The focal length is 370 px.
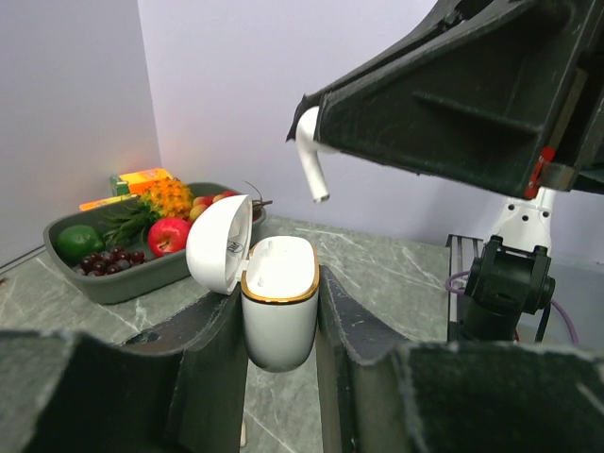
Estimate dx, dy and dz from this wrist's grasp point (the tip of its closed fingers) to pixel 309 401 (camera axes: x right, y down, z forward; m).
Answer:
(0.015, 0.179, 0.269)

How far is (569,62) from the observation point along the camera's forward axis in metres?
0.121

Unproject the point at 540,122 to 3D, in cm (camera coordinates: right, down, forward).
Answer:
(8.3, -3.7, 12.6)

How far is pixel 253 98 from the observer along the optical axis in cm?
77.7

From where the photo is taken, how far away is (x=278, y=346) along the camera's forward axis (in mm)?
102

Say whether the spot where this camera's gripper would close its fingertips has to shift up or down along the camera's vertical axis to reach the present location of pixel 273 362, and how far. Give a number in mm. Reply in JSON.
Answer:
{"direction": "down", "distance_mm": 20}

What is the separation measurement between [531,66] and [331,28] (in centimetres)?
61.8

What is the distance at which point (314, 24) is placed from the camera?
67.1cm

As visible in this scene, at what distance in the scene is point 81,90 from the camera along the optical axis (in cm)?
71.6

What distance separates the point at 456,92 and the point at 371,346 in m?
0.094

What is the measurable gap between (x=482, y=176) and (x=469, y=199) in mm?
641

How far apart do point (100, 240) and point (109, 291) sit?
137mm

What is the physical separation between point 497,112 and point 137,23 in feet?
2.875

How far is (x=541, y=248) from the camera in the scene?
1.342ft

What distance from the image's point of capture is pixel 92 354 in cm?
3.9

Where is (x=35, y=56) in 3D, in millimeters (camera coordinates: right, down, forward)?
(-457, -298, 630)

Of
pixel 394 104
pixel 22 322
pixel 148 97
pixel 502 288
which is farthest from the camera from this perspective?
pixel 148 97

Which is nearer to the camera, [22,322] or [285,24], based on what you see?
[22,322]

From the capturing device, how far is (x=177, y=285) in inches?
23.70

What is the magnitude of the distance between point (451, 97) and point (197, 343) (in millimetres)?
110

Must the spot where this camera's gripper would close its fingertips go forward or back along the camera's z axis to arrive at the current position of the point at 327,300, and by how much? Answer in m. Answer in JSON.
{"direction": "back", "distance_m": 0.046}

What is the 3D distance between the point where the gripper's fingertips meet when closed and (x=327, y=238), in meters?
0.603

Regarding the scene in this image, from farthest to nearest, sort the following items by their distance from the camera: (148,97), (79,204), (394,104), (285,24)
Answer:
(148,97) → (79,204) → (285,24) → (394,104)

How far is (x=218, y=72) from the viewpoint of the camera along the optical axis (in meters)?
0.779

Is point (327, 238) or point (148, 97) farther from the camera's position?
point (148, 97)

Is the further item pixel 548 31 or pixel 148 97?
pixel 148 97

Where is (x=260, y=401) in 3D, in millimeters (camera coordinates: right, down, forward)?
(-46, 196, 417)
